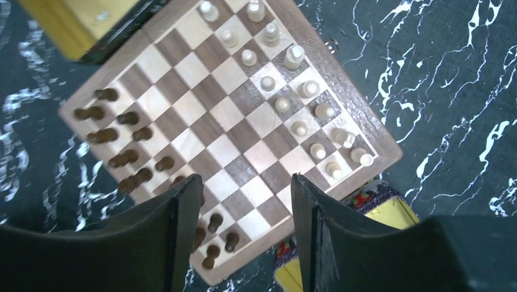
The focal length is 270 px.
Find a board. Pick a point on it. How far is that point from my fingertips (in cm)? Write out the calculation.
Where the fingertips would meet: pixel (244, 180), depth ≈ 14.9 cm
Board: pixel (180, 78), depth ≈ 29.2 cm
Forward = object depth - fingertip depth = 29.2 - 14.9 = 14.3 cm
Right of the fingertips ≈ -7.9 cm
Down from the fingertips ≈ -9.5 cm
Straight-line distance = sqrt(forward^2 + right^2 + down^2) = sqrt(14.3^2 + (-7.9)^2 + (-9.5)^2) = 18.9 cm
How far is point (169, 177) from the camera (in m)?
0.315
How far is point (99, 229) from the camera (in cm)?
7.4
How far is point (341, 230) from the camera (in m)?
0.068
